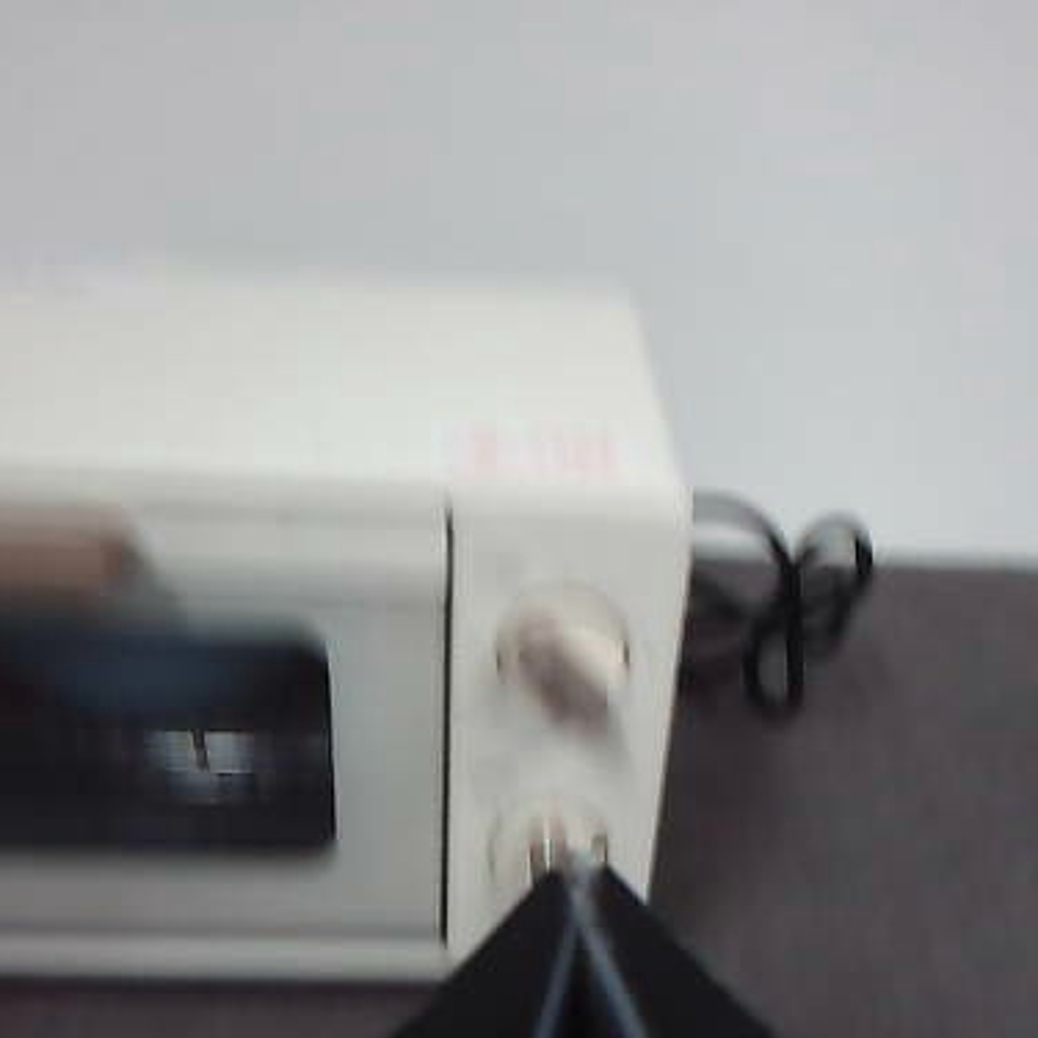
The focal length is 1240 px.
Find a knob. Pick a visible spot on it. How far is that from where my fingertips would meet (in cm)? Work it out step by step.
Where the fingertips would meet: pixel (584, 898), depth ~ 13.4 cm
Knob: pixel (567, 650), depth ~ 34.1 cm
Forward = object depth - fingertip depth = 34.1 - 13.4 = 20.7 cm
Right of the fingertips ~ -0.5 cm
Down from the fingertips ~ -2.8 cm
Total distance = sqrt(forward**2 + right**2 + down**2) = sqrt(20.7**2 + (-0.5)**2 + (-2.8)**2) = 20.9 cm
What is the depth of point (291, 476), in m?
0.332
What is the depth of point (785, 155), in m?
0.657
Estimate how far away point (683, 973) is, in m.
0.104
